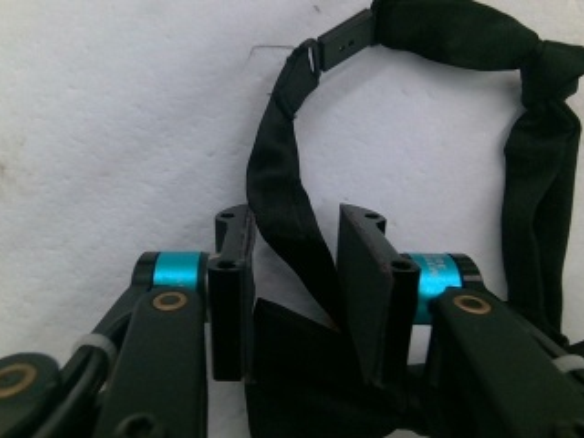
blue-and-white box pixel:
no blue-and-white box in view
distance camera to the strap at (285, 183):
0.09 m
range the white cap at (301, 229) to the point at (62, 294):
no white cap visible
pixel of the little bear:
no little bear in view
